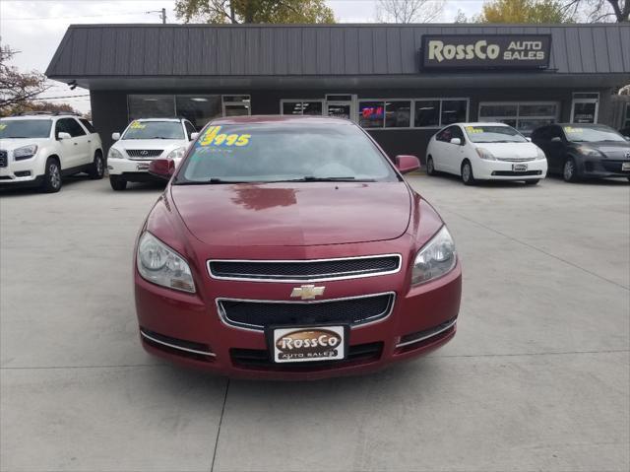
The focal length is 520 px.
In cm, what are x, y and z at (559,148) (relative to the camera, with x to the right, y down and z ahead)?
(634, -227, 1357)

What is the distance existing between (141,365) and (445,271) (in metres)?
1.95

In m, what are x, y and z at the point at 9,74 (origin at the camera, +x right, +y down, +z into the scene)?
(-14.94, -7.89, 25.58)

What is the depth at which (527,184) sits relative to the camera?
42.0ft

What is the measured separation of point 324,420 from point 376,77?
1422 centimetres

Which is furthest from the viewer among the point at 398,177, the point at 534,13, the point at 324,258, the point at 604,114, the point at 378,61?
the point at 534,13

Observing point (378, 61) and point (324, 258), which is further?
point (378, 61)

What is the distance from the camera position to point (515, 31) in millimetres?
16453

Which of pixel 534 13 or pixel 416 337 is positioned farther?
pixel 534 13

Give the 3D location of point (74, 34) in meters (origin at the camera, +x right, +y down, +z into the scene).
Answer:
(-6.87, -5.73, 14.94)

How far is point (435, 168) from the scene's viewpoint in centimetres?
1478

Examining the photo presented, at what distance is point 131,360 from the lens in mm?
3355

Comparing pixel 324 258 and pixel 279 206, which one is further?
pixel 279 206

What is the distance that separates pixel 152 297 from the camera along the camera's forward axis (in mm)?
2707

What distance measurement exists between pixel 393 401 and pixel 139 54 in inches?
579

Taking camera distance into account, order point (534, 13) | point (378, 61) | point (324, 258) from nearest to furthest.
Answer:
point (324, 258), point (378, 61), point (534, 13)

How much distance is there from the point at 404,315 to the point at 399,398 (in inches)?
22.2

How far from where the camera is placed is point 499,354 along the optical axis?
11.3ft

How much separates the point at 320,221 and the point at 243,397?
106 cm

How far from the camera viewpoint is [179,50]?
1517 cm

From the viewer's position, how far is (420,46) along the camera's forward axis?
15.7 m

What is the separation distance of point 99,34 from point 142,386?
1475 centimetres

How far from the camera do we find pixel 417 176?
15.0 m
